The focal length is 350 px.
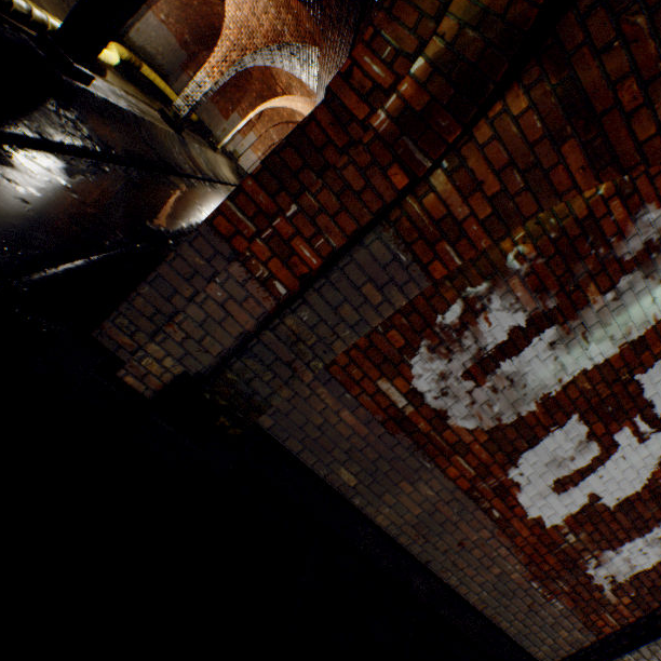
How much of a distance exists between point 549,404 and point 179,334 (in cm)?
270

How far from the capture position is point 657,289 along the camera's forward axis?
235 cm

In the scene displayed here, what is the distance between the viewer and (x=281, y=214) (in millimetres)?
2089

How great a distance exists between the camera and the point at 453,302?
230 centimetres

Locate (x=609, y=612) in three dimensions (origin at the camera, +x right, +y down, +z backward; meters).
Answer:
(2.92, 2.96, -3.61)

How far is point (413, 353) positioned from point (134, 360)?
183 cm

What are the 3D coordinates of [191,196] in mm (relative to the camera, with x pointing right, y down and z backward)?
(-3640, -3527, -9073)

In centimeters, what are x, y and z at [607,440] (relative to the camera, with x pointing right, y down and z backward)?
(224, 89, -279)

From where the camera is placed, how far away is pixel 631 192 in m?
2.11

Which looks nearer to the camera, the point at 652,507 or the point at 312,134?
the point at 312,134

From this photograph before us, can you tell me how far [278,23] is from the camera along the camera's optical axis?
8949 millimetres

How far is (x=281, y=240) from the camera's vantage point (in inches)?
78.4

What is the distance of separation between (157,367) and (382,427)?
1.63 metres

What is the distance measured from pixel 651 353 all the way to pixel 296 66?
1211 cm

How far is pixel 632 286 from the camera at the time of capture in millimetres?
2334

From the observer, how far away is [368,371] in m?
2.44

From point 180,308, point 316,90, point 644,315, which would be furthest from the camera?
point 316,90

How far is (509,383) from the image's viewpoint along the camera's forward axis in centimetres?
254

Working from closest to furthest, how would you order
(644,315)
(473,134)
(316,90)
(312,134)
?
(473,134) < (312,134) < (644,315) < (316,90)

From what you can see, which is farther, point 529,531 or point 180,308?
point 529,531

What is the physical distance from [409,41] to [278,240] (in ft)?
4.03

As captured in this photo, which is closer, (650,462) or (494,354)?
(494,354)

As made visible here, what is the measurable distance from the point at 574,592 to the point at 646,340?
8.95 feet
